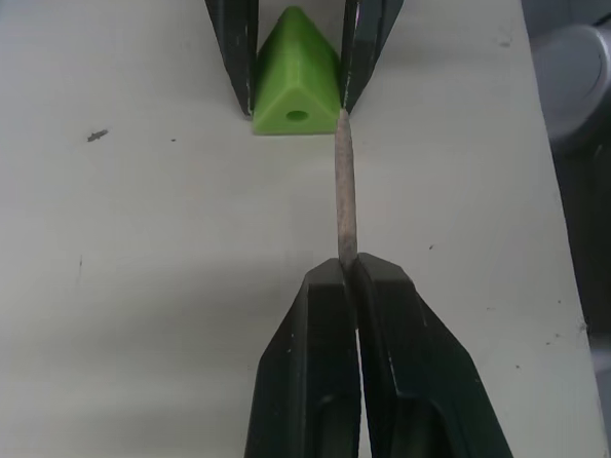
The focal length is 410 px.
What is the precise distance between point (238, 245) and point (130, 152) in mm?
50

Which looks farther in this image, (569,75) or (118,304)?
(569,75)

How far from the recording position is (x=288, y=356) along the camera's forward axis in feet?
0.22

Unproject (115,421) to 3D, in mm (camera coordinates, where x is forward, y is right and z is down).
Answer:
(121, -57, 58)

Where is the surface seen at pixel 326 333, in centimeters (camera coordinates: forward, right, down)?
(6.6, 0.3, 1.7)

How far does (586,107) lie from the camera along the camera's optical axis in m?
0.28

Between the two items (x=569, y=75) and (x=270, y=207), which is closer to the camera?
(x=270, y=207)

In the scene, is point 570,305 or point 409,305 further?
point 570,305

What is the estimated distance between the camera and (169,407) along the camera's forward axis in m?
0.12

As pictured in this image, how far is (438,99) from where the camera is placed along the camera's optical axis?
15.0 cm

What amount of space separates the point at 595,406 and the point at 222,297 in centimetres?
12.7

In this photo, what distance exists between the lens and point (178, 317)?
128 mm

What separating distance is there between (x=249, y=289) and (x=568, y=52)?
0.30 m

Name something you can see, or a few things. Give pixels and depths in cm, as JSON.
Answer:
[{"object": "lime green block", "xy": [295, 90], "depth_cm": 12.1}]

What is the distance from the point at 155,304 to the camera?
129 mm

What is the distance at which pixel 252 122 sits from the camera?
142mm

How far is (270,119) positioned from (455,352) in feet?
0.32

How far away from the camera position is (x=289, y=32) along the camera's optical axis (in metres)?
0.12
